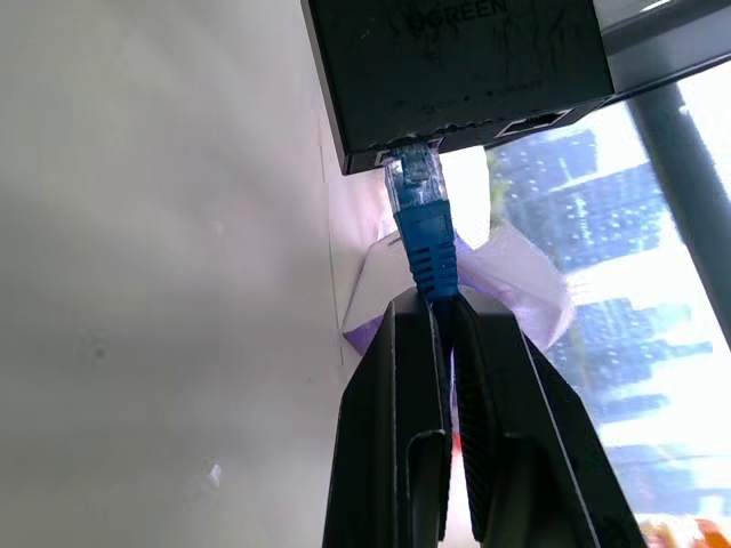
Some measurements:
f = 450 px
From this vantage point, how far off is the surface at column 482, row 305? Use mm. 81 mm
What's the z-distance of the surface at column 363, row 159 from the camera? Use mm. 79 mm
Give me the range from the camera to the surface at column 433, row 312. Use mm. 86 mm
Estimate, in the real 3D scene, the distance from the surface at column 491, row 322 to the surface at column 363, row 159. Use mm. 35 mm
